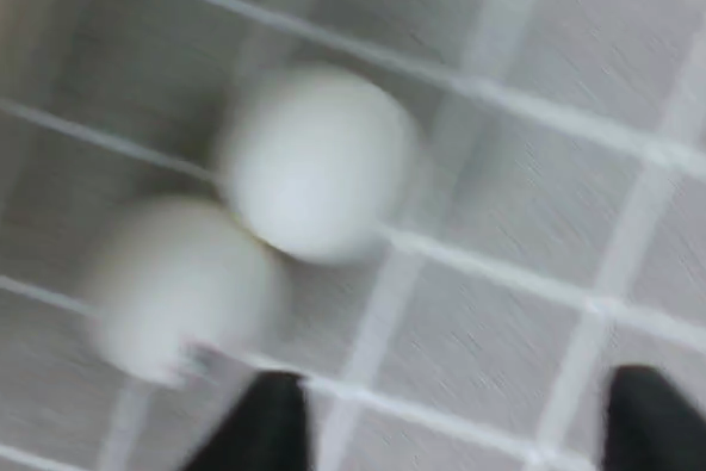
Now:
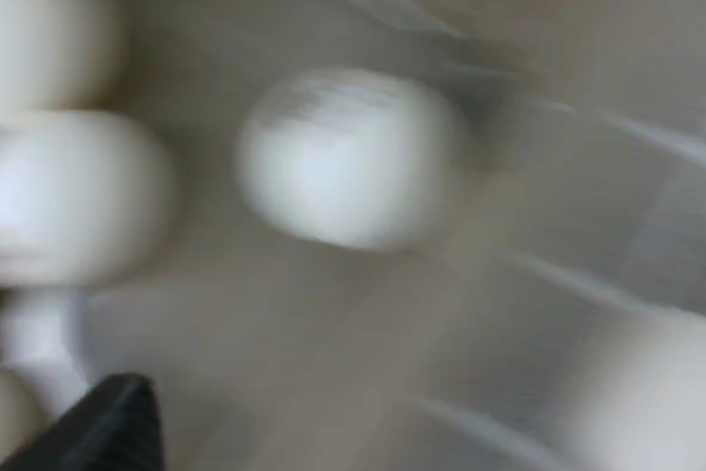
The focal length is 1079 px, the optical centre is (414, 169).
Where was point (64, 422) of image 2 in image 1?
on the gripper
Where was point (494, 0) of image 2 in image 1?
out of view
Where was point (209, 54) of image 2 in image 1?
out of view
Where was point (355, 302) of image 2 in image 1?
out of view
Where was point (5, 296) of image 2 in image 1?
out of view
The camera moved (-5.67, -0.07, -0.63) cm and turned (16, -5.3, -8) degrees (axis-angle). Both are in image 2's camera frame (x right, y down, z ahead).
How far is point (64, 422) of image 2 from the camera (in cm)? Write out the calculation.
Match in image 1: it moves with the camera, so can't triangulate
Depth by eye: about 10.3 cm
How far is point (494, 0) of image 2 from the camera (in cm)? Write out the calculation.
Match in image 1: out of view, so can't triangulate
Depth by eye: about 26.7 cm
